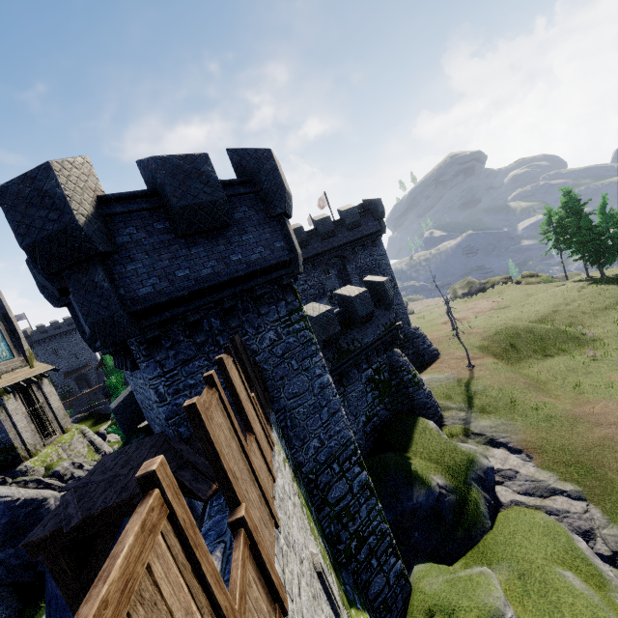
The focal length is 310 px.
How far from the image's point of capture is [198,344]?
7.76 metres

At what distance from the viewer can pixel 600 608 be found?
8172 millimetres

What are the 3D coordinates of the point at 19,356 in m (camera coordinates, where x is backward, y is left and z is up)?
(-25.52, 23.88, -3.95)

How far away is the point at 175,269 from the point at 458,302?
236 feet

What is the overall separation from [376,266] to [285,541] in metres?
26.4

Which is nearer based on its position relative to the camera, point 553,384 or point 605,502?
point 605,502

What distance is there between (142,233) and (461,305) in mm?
65107

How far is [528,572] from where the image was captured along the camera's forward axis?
9.98 m

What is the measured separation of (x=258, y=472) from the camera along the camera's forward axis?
4023 millimetres

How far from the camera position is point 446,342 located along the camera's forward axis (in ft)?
104

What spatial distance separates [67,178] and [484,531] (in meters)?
18.1

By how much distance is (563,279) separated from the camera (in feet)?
252

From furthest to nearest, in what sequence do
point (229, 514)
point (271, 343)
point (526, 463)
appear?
point (526, 463) > point (271, 343) > point (229, 514)

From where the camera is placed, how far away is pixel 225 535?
13.1ft

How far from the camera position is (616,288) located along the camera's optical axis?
33469 millimetres

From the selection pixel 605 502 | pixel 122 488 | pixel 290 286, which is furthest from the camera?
pixel 605 502

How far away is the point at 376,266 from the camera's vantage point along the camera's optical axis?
1134 inches

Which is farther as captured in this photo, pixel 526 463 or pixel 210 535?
pixel 526 463

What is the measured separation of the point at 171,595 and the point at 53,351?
87359 millimetres

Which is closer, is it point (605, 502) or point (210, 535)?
point (210, 535)

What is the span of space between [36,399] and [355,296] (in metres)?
27.6

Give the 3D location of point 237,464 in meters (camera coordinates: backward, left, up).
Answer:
(-3.42, 0.80, -1.73)

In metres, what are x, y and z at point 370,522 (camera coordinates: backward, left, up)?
(-10.54, -2.09, -7.30)
